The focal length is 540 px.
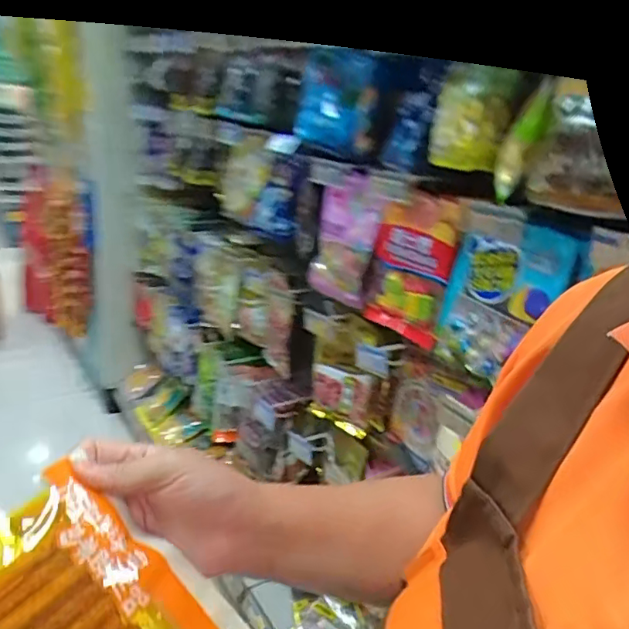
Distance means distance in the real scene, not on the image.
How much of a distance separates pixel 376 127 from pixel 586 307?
32.04 inches

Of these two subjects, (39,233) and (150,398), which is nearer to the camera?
(150,398)

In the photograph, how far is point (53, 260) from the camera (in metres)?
2.503

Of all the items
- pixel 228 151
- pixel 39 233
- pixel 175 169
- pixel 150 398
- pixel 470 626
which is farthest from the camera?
pixel 39 233

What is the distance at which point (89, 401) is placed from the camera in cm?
259.2

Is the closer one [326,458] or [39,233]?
[326,458]

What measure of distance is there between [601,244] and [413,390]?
1.780ft

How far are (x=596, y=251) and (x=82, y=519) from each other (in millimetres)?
551

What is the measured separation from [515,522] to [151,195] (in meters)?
1.873

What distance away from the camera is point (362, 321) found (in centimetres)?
108.6

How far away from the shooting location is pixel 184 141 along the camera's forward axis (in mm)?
1691

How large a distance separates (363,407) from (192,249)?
2.718ft

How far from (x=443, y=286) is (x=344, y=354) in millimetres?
314

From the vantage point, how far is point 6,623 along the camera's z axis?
273 millimetres

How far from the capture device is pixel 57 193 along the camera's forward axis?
2281 millimetres

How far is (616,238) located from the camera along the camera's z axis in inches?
22.77

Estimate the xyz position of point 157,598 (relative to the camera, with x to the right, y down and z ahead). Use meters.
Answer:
(-0.095, 0.171, 0.325)

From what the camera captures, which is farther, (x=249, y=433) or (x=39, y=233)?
(x=39, y=233)

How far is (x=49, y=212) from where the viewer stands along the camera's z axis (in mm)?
2327

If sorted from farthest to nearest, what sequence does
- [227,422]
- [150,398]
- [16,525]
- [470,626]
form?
[150,398] → [227,422] → [16,525] → [470,626]

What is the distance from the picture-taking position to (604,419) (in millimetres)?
234

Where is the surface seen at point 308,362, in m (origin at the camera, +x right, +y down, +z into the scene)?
(-0.015, 0.123, 1.390)

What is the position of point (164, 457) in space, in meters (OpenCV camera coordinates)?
(-0.097, 0.093, 0.350)
